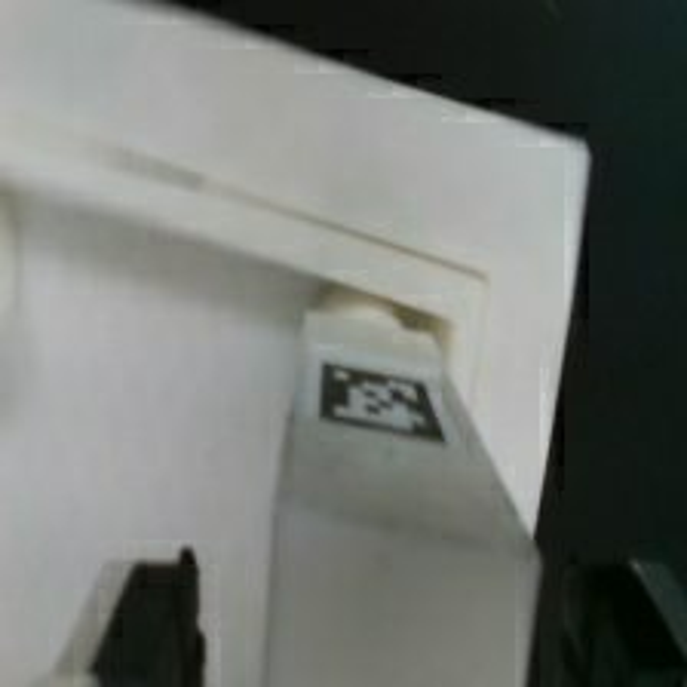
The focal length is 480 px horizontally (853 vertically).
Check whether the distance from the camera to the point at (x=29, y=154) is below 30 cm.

yes

